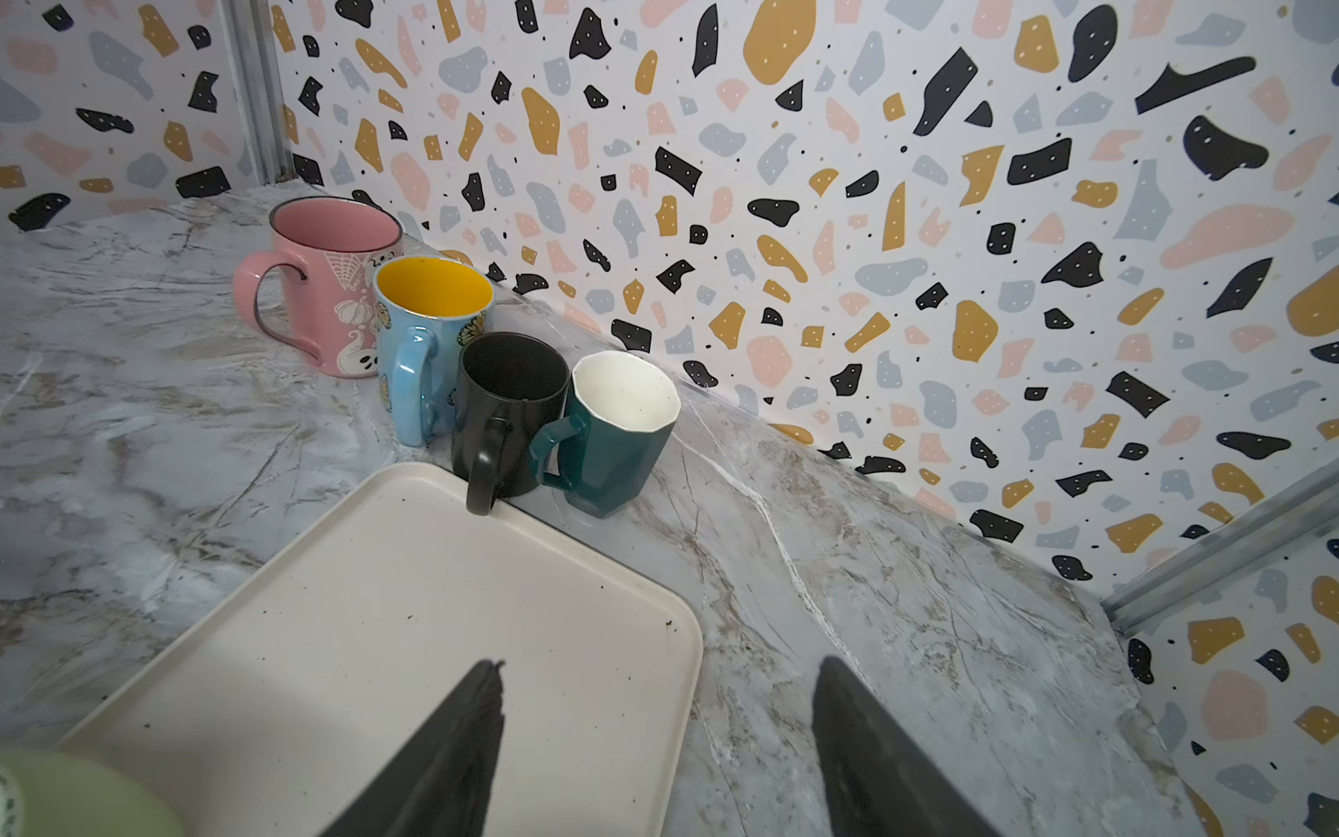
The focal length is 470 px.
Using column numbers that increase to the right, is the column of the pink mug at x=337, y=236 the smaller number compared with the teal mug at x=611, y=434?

Yes.

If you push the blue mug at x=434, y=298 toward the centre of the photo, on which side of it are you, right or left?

Left.

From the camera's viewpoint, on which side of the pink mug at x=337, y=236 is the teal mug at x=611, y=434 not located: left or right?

Left.

